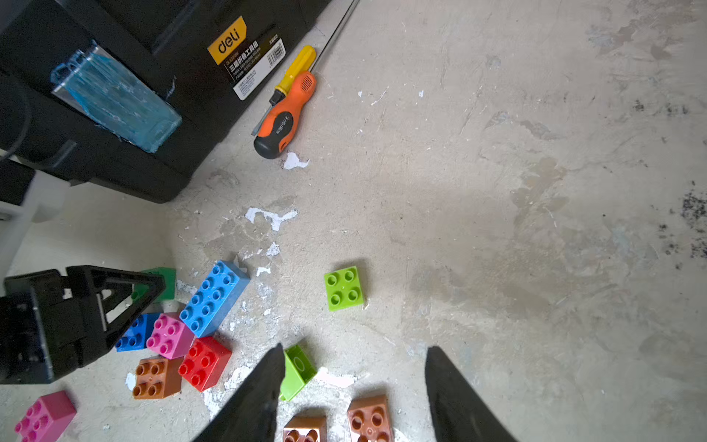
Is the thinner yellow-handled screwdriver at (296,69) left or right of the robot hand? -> Left
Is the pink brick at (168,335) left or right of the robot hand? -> Left
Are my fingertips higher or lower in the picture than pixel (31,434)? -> Higher
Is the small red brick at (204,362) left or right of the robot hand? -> Left
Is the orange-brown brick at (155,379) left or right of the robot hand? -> Left
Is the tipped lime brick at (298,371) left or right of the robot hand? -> Left
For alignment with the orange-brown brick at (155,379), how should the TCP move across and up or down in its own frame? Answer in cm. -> Left: 18.6 centimetres and down: 14.1 centimetres
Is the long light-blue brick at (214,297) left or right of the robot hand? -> Left
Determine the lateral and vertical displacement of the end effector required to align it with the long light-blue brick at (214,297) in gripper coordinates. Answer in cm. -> Left: 13.5 centimetres and down: 8.1 centimetres
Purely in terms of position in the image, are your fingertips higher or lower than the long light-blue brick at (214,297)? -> Lower
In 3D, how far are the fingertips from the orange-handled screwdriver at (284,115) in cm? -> 24.9 centimetres
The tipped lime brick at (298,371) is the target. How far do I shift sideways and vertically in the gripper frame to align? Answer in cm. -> Left: 4.5 centimetres and down: 10.8 centimetres
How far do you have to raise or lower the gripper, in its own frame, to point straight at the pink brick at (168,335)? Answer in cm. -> Down: 11.2 centimetres
